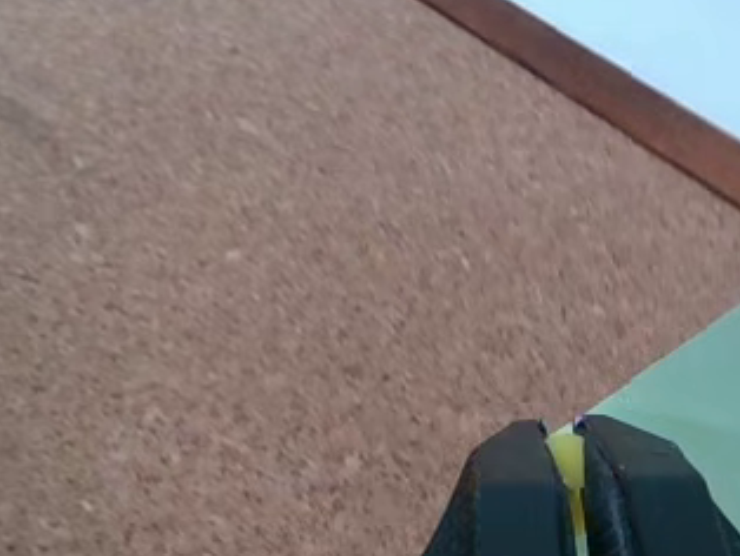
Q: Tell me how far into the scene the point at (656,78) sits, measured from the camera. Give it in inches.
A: Maybe 10 in.
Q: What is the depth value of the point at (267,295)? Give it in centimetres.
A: Depth: 20 cm.
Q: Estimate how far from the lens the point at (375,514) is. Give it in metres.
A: I'd estimate 0.16 m.
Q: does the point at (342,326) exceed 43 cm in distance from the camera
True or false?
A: false
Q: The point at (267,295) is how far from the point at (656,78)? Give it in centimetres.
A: 13 cm
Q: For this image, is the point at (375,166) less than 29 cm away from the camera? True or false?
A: true
